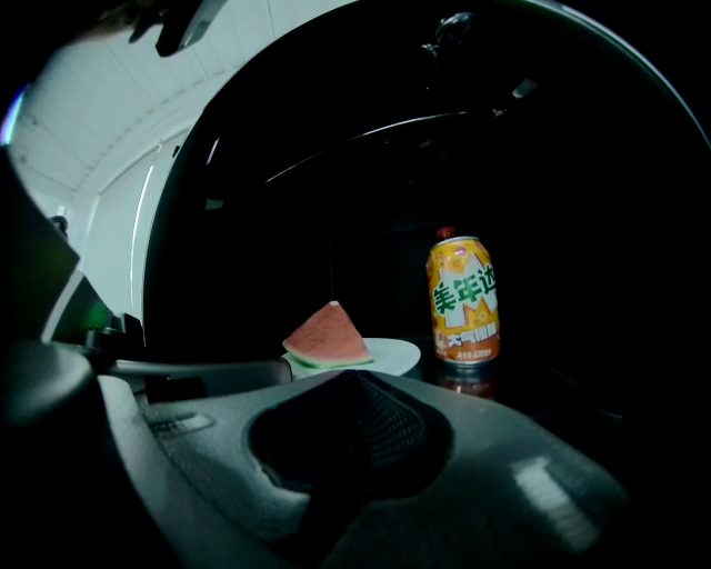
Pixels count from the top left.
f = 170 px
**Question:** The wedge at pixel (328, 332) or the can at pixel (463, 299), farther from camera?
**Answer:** The wedge, by depth.

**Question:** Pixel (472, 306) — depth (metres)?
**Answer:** Pixel (472, 306) sits about 0.118 metres away.

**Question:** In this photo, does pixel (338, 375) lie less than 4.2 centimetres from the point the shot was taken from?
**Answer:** no

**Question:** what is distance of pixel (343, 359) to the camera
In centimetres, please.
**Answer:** I'd say 15.1 centimetres.

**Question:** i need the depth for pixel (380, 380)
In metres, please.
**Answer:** It's 0.091 metres away.

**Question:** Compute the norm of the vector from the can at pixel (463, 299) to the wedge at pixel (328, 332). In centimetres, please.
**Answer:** Estimated: 12.4 centimetres.

